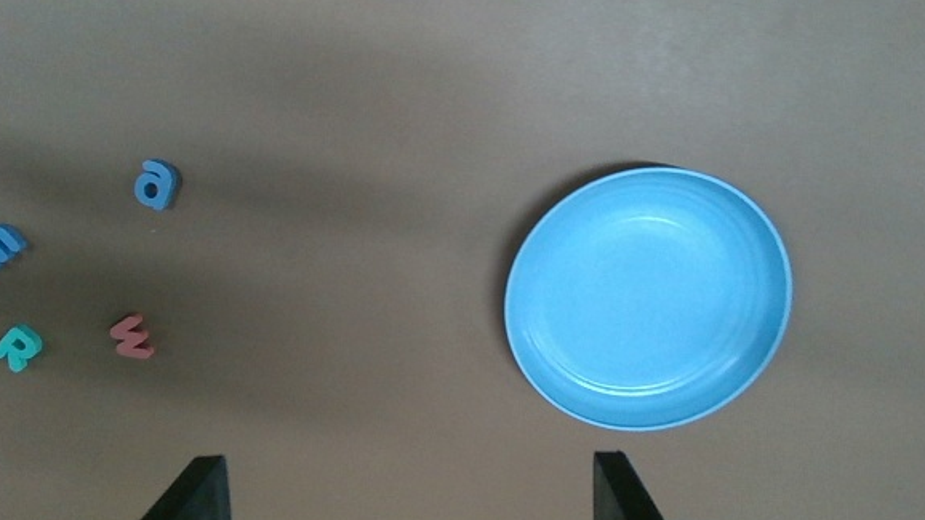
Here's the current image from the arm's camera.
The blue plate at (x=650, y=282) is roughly 0.196 meters across.
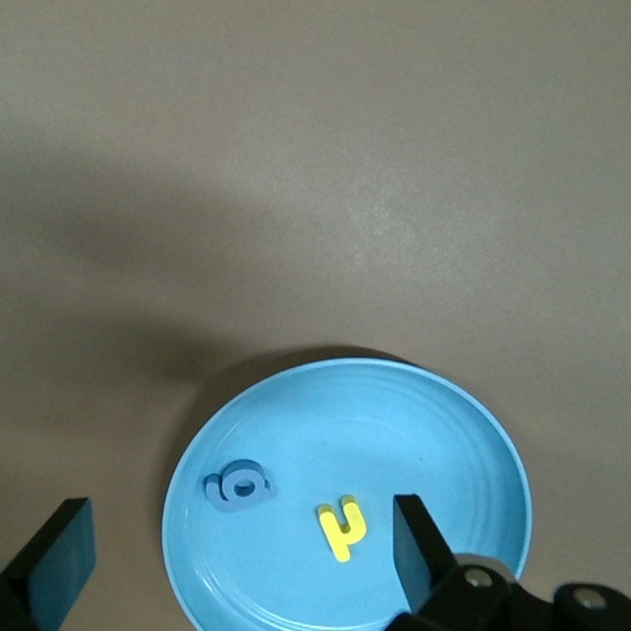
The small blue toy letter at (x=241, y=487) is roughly 0.033 meters across.
